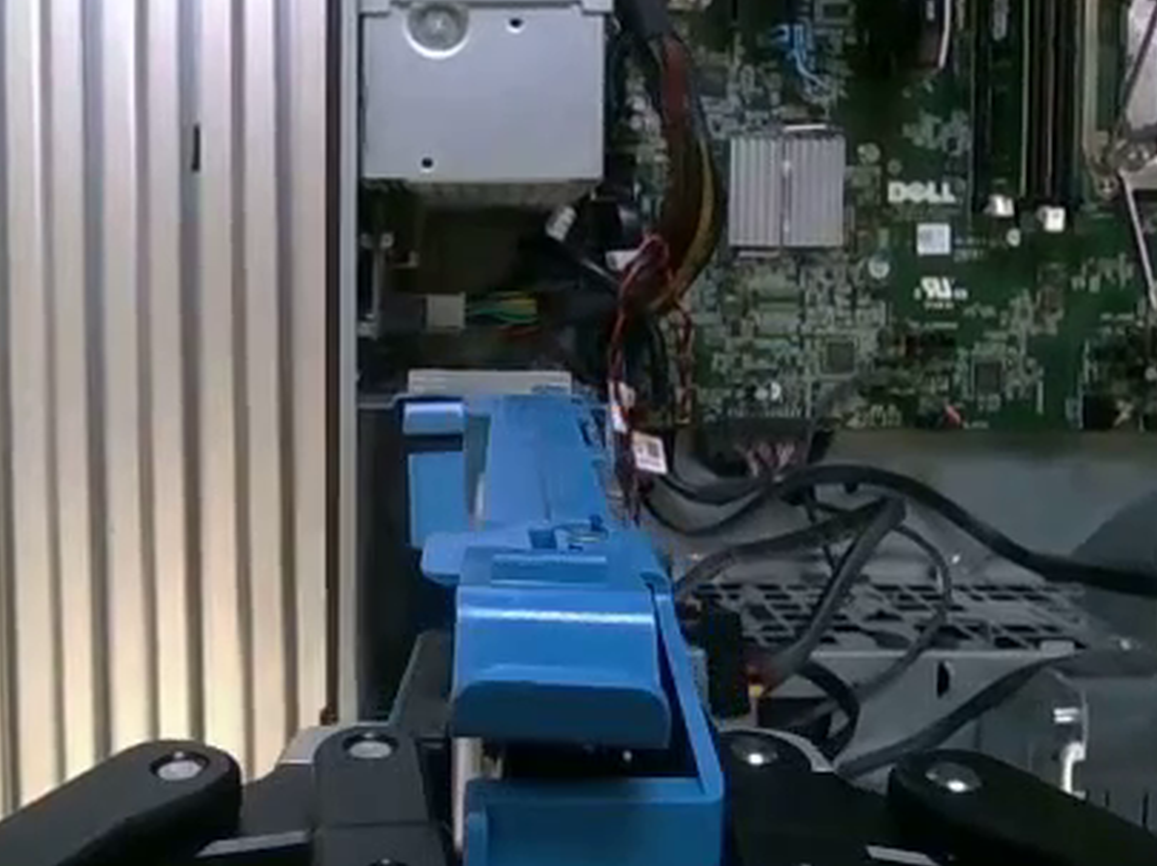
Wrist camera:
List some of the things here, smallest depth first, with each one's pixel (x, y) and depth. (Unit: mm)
- black cable: [841, 695]; 358 mm
- black cable: [732, 493]; 432 mm

